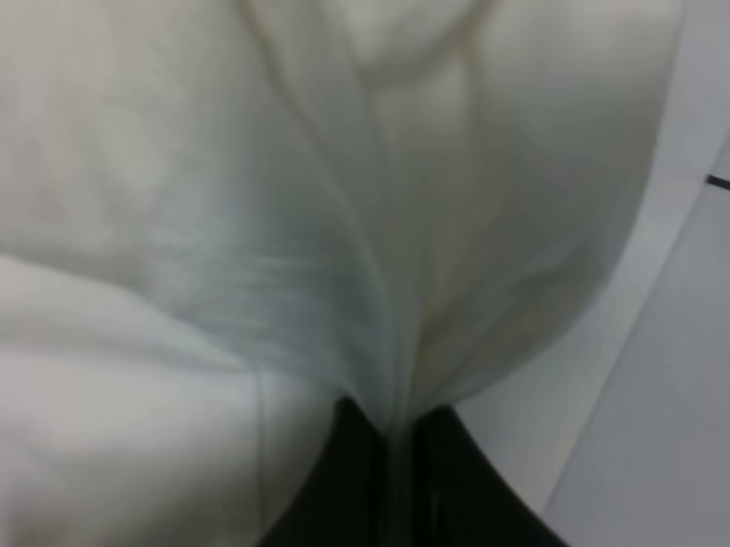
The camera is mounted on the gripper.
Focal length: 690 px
* **depth to the surface at (x=453, y=472):** 101 millimetres.
* **distance from camera to the surface at (x=337, y=523):** 86 millimetres.
* **depth to the surface at (x=331, y=530):** 85 millimetres.
* **straight-line distance the surface at (x=331, y=530) to the surface at (x=337, y=523):** 1 millimetre.
